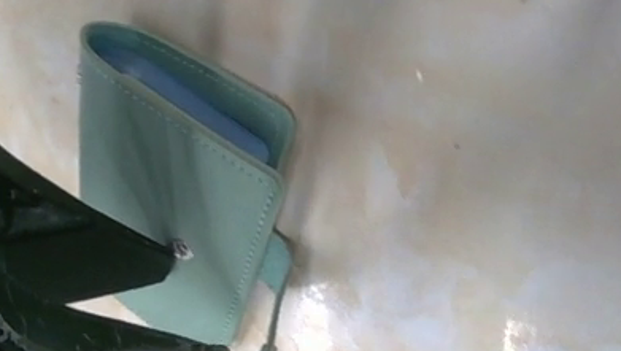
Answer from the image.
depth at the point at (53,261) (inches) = 8
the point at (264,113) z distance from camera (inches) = 8
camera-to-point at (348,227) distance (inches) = 8
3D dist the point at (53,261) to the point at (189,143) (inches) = 2
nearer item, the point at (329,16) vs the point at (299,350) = point at (329,16)
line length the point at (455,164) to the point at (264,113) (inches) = 2
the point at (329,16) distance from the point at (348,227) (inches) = 2
